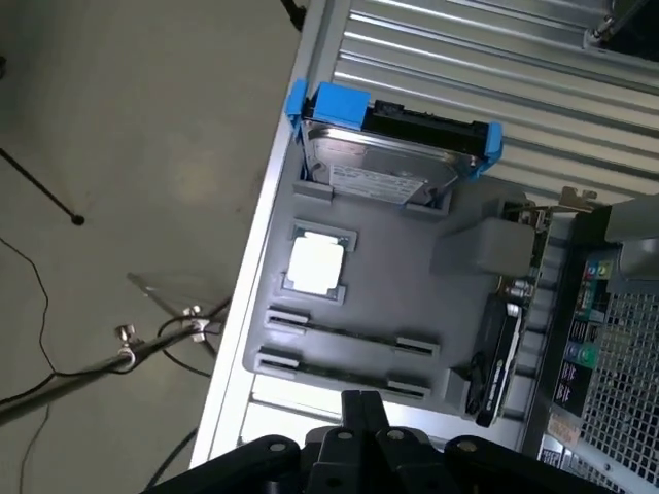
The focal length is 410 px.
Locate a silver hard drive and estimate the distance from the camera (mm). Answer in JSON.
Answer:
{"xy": [381, 169], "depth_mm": 249}

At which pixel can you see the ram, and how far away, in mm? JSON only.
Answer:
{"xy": [350, 334], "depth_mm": 343}

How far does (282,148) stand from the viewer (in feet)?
1.205

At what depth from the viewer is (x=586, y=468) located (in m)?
0.307

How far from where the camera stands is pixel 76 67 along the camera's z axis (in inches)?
50.12

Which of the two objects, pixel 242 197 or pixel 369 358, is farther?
pixel 242 197

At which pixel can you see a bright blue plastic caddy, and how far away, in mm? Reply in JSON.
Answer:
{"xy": [336, 102], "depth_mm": 206}

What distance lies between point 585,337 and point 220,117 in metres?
1.186

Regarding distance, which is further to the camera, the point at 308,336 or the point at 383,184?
the point at 308,336

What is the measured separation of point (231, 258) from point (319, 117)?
1063mm

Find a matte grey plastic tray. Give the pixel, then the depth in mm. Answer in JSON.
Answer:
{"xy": [411, 287], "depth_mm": 353}

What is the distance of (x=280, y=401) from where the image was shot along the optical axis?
1.183ft

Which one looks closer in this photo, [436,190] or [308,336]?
[436,190]

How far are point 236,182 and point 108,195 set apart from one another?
0.398m

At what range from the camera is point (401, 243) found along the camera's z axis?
1.164 ft

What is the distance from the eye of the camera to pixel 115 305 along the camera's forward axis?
1.218 metres

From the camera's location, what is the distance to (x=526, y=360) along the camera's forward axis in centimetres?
35.8

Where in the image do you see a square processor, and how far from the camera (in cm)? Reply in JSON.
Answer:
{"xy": [314, 261], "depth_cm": 34.0}

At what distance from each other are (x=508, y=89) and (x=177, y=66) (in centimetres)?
118.9

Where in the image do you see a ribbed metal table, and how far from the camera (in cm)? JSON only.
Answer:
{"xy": [493, 61], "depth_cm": 37.4}

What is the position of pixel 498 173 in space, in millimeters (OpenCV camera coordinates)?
(155, -71, 367)

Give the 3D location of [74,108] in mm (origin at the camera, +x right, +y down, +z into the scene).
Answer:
(-801, -452, 1263)

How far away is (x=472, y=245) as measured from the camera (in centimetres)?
23.5
